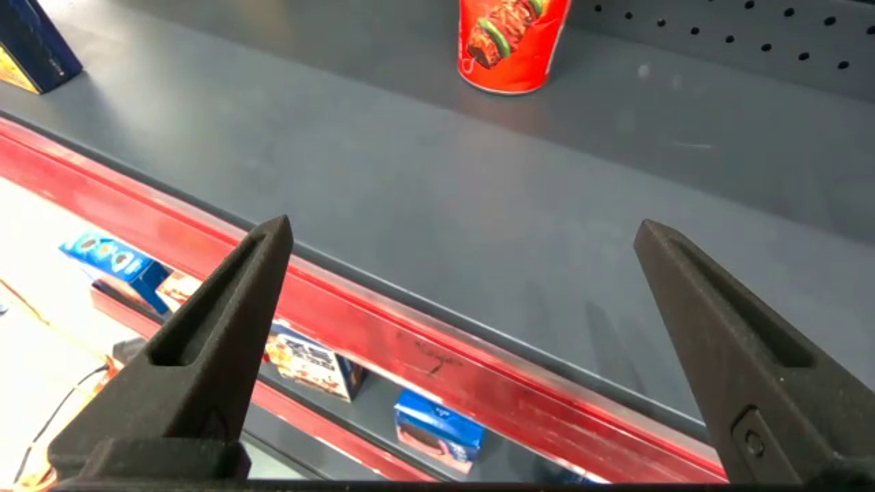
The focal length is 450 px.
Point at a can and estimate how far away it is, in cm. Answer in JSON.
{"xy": [509, 28], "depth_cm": 29.7}
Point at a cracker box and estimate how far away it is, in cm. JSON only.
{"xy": [435, 431], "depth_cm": 44.9}
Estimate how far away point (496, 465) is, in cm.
50.6
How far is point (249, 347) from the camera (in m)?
0.094
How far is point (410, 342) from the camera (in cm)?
22.6
